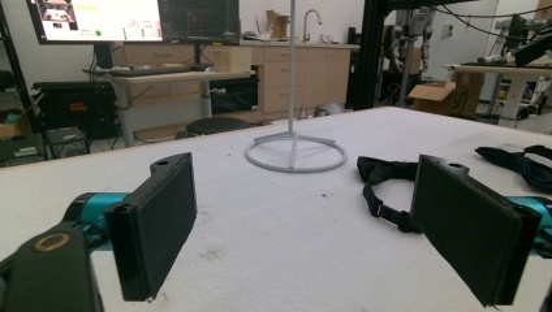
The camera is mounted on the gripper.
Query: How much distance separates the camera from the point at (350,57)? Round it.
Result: Somewhere near 342 cm.
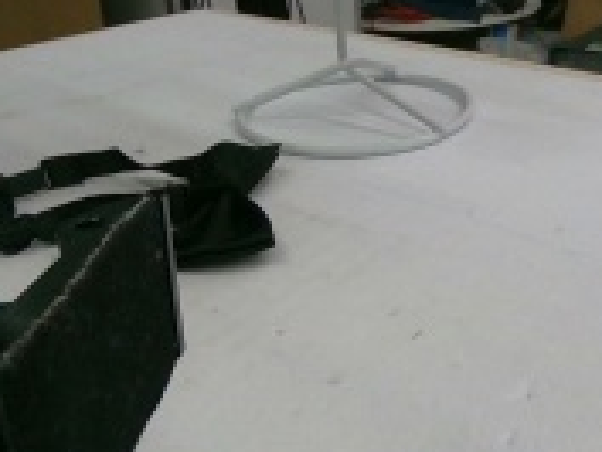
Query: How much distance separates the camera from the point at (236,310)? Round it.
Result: Somewhere near 26 cm.
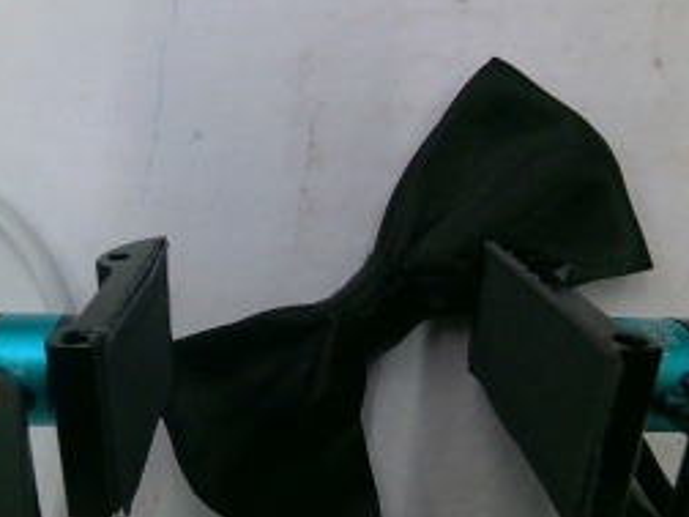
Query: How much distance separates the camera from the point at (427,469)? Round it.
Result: Somewhere near 12 cm.
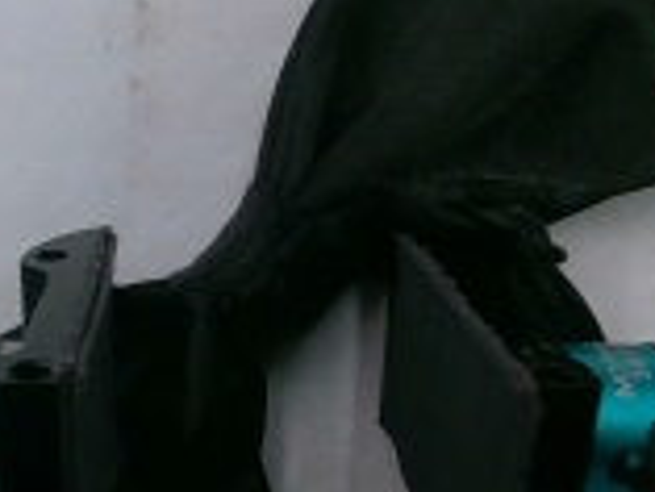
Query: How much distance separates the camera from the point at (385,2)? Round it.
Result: Somewhere near 10 cm.
